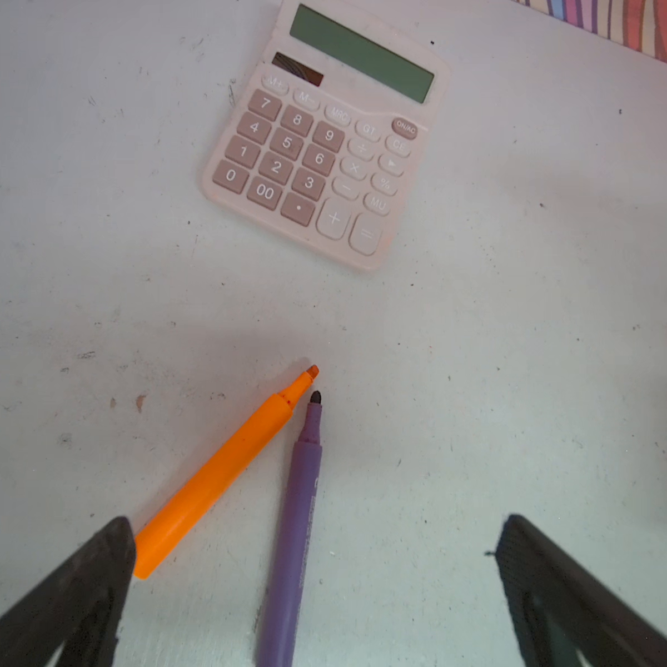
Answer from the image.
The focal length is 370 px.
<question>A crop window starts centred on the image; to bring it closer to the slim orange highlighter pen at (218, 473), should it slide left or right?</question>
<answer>left</answer>
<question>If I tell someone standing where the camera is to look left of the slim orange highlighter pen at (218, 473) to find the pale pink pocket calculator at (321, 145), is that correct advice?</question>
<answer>no</answer>
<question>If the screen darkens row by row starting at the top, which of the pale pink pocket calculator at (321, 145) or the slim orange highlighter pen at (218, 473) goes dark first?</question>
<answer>the pale pink pocket calculator</answer>
